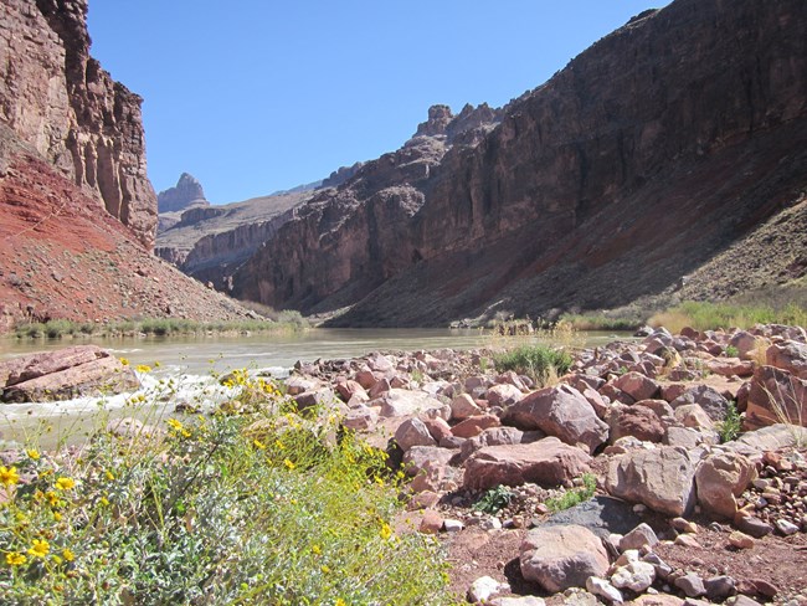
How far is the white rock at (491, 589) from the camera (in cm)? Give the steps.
Endpoints: (468, 600), (507, 583)
Actual span ~ 21.5 cm
Span in the image = sqrt((507 - 468)**2 + (600 - 583)**2) = 43 px
Focal length ~ 560 px
Distance from the camera = focal length * actual span / span in the image = 560 * 21.5 / 43 = 280.0 cm
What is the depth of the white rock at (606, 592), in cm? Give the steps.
Endpoints: (586, 580), (623, 602)
Actual span ~ 20.5 cm
Span in the image = sqrt((623 - 586)**2 + (602 - 580)**2) = 43 px
Distance from the camera = focal length * actual span / span in the image = 560 * 20.5 / 43 = 267.0 cm
